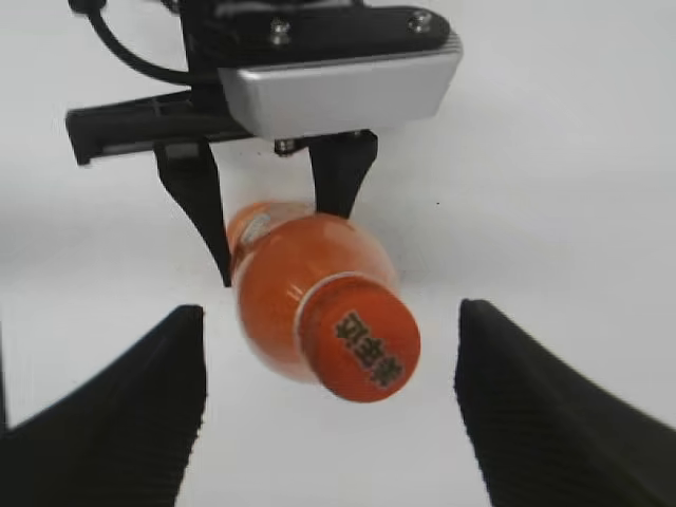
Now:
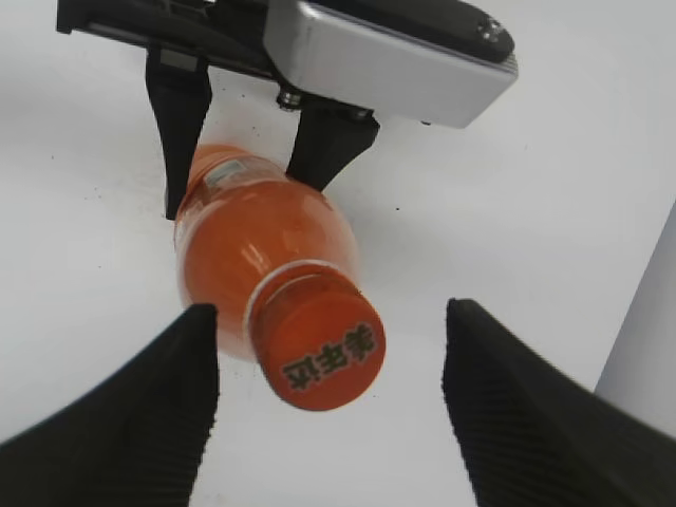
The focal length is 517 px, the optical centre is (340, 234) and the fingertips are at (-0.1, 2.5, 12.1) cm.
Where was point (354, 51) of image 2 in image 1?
[300, 91]
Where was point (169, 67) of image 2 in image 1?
[176, 159]
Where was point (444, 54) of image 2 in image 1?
[379, 62]
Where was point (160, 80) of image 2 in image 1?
[173, 175]
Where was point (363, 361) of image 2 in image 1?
[399, 351]
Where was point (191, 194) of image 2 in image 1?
[235, 258]
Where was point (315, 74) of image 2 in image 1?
[278, 124]
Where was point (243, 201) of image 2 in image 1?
[271, 245]
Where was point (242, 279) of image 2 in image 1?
[284, 309]
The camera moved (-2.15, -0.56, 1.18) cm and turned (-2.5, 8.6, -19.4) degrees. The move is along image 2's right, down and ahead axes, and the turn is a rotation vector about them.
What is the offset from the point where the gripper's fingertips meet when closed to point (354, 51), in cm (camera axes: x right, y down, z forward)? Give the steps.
Match in image 1: (300, 91)
Lens distortion: small
Without the rotation = (300, 91) rotated by (2.5, -8.6, 19.4) degrees = (277, 46)
Disparity in x = 277 - 354 = -77 px
Pixels from centre = 277 - 340 = -63 px
Depth = (focal length * move right - pixels from centre * move ahead) / disparity = (517 * (-2.15) - (-63) * 1.18) / (-77) = (-1111.55 - (-74.34)) / (-77) = -1037.21 / (-77) = 13.5 cm
Right of the camera = (x - centre x) * depth / focal length = (354 - 340) * 13.5 / 517 = 0.4 cm
Down from the camera = (y - centre y) * depth / focal length = (51 - 234) * 13.5 / 517 = -4.8 cm
From the fingertips = (right, down, depth) - fingertips = (0.4, -4.8, 13.5) - (-0.1, 2.5, 12.1) = (0.5, -7.3, 1.4) cm
Between the fingers? no
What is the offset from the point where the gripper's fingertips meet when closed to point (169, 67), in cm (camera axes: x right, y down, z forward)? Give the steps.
Match in image 1: (176, 159)
Lens distortion: small
Without the rotation = (176, 159) rotated by (2.5, -8.6, 19.4) degrees = (127, 64)
Disparity in x = 127 - 169 = -42 px
Pixels from centre = 127 - 340 = -213 px
Depth = (focal length * move right - pixels from centre * move ahead) / disparity = (517 * (-2.15) - (-213) * 1.18) / (-42) = (-1111.55 - (-251.34)) / (-42) = -860.21 / (-42) = 20.5 cm
Right of the camera = (x - centre x) * depth / focal length = (169 - 340) * 20.5 / 517 = -6.8 cm
Down from the camera = (y - centre y) * depth / focal length = (67 - 234) * 20.5 / 517 = -6.6 cm
From the fingertips = (right, down, depth) - fingertips = (-6.8, -6.6, 20.5) - (-0.1, 2.5, 12.1) = (-6.7, -9.1, 8.4) cm
Between the fingers? no
